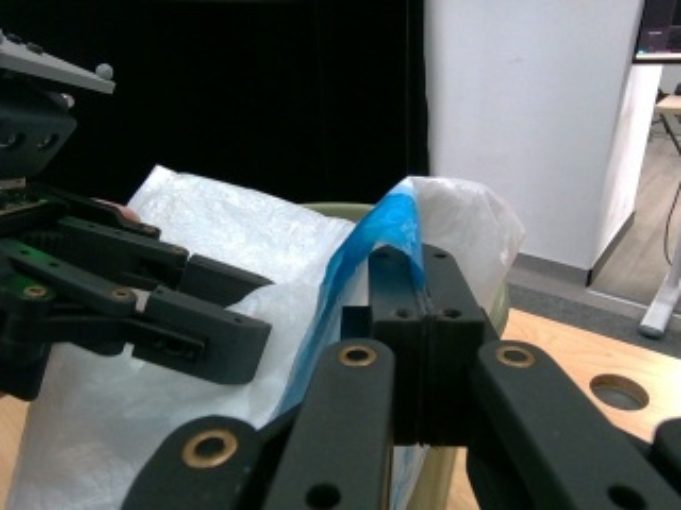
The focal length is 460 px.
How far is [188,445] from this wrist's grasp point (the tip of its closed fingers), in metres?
0.066

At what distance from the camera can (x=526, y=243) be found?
6.172 ft

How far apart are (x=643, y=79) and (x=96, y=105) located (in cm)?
182.3

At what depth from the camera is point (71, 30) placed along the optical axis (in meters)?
1.070

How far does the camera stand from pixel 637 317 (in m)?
1.565

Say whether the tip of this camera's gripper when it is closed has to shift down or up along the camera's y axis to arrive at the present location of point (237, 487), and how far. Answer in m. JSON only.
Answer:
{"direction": "down", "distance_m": 0.020}

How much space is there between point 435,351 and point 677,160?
4005 millimetres

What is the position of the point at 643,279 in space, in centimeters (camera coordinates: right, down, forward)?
(121.1, 9.8, 176.8)

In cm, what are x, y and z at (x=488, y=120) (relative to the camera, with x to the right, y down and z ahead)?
(58.6, -53.4, 179.3)

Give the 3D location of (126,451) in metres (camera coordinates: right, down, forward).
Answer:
(-0.076, 0.071, 0.170)

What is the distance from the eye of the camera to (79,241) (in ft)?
0.607

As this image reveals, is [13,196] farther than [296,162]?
No

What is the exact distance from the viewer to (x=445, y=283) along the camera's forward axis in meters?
0.093

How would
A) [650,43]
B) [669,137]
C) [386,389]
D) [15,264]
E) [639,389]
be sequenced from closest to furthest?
[386,389], [15,264], [639,389], [650,43], [669,137]

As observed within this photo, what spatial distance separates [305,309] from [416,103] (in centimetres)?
180.7

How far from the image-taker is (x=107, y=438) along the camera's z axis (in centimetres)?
17.1

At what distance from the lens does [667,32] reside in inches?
54.84

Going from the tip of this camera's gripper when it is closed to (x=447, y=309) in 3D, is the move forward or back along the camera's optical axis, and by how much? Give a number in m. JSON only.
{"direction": "back", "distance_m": 0.029}

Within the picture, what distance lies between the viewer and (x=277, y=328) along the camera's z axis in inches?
6.77

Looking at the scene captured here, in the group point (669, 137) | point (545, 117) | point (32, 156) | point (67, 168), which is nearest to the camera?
point (32, 156)

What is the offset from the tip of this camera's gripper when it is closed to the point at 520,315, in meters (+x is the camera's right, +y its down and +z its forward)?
(0.201, 0.066, 0.431)

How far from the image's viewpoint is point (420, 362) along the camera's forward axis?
8.0 centimetres

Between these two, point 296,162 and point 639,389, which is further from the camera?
point 296,162

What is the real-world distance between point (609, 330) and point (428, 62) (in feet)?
4.063

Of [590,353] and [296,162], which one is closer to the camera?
[590,353]

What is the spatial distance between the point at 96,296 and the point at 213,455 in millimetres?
112

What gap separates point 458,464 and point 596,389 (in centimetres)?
17.2
